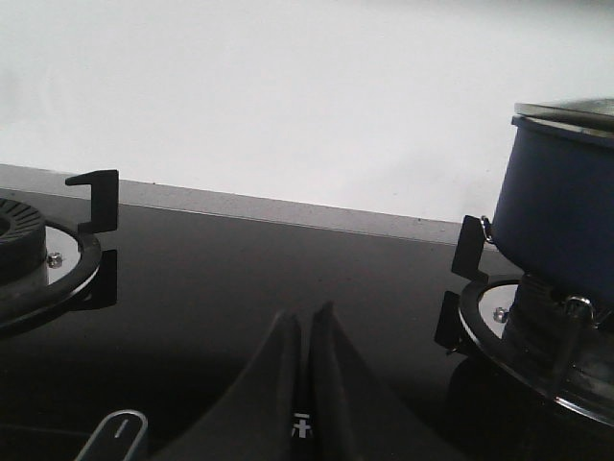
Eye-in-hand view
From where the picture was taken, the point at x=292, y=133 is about 540 mm away.
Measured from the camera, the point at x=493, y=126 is 535 mm away.
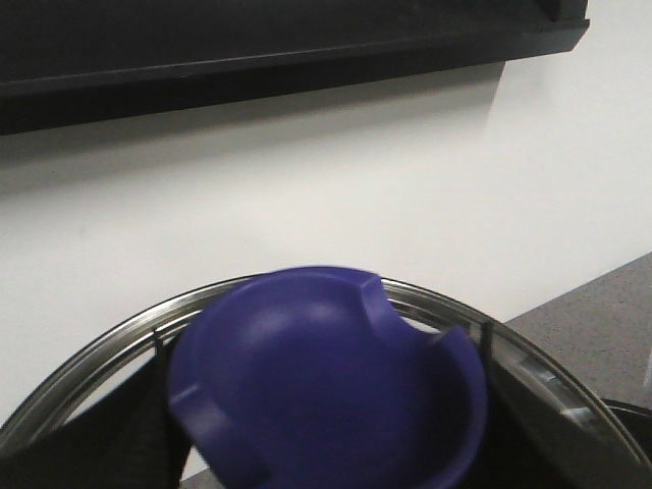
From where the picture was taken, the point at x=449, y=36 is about 326 mm away.
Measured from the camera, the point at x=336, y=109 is 374 mm away.
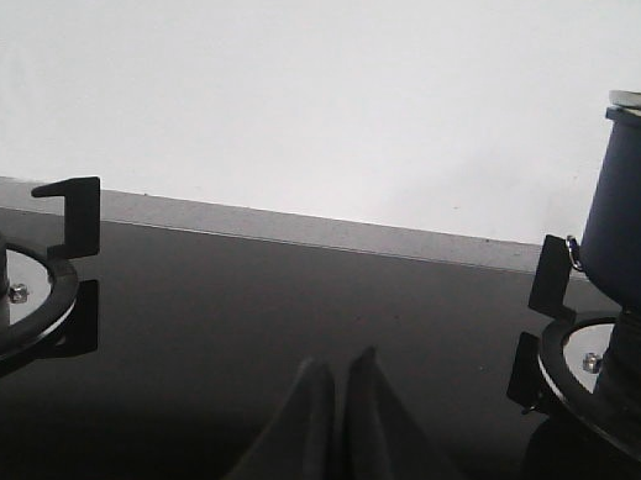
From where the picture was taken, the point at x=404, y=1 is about 501 mm away.
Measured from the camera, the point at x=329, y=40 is 512 mm away.
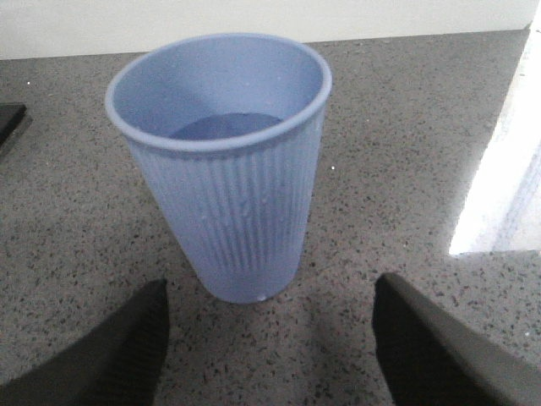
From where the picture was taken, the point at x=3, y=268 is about 232 mm away.
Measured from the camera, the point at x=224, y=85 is 193 mm away.
